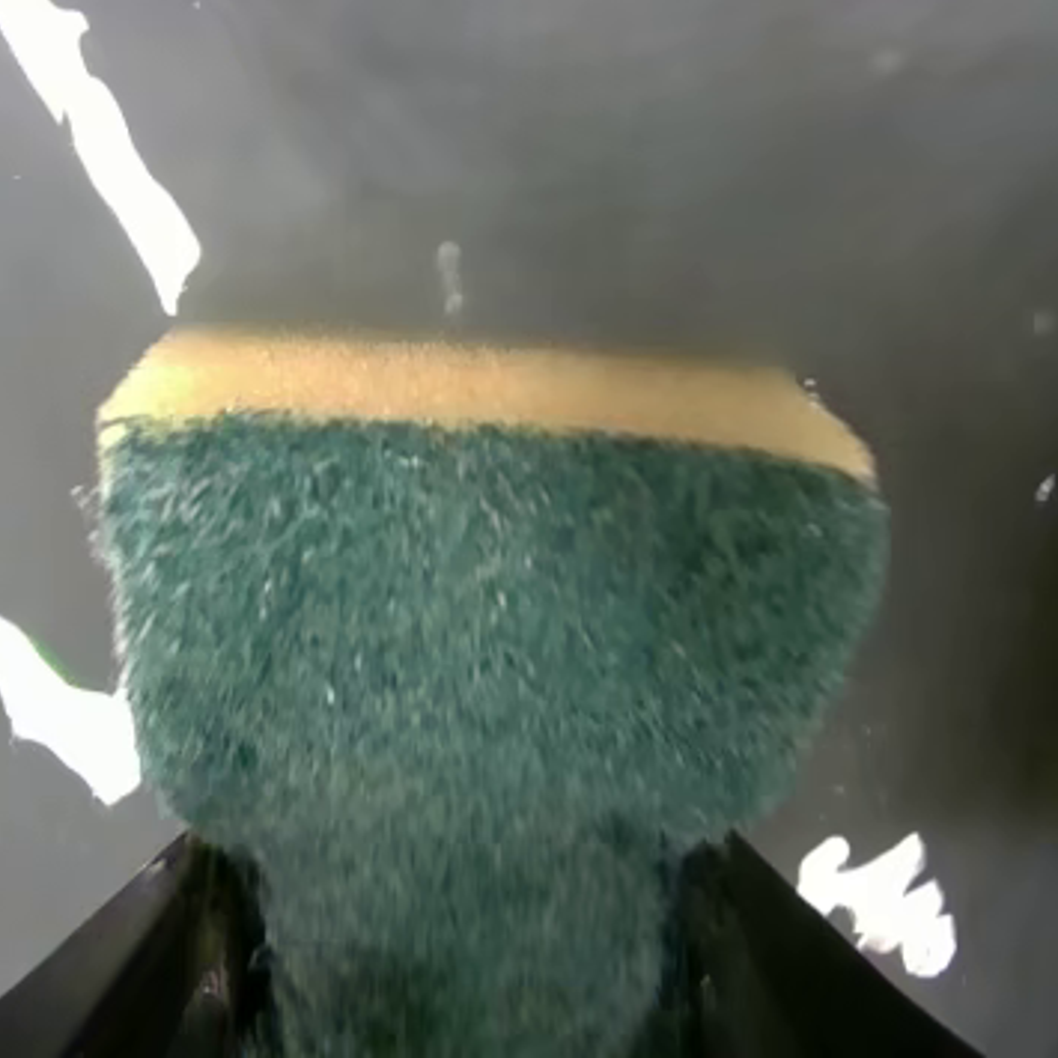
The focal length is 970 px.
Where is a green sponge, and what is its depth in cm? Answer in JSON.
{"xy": [493, 627], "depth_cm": 6.6}
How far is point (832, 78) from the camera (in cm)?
8.0
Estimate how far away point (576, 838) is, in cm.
7.2
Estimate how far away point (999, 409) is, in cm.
8.9
